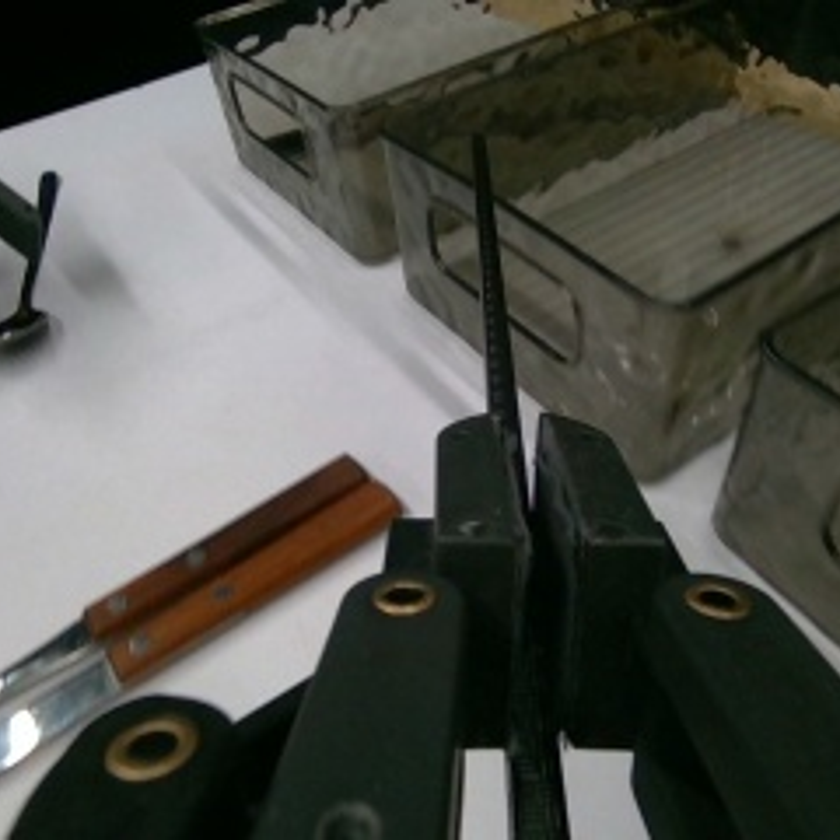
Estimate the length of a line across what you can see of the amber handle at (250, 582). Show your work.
Actual size ≈ 9.5 cm
Endpoints: (117, 667), (392, 493)
Apparent size = √((392 − 117)² + (667 − 493)²) = 325 px
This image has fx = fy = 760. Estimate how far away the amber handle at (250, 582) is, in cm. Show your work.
Distance from the camera = focal length × actual size / apparent size = 760 × 9.5 / 325 = 22.2 cm
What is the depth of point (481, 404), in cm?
28.6
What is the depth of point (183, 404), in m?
0.30
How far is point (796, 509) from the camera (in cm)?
19.7
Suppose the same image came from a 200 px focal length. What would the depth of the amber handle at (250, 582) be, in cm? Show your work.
Distance from the camera = focal length × actual size / apparent size = 200 × 9.5 / 325 = 5.8 cm
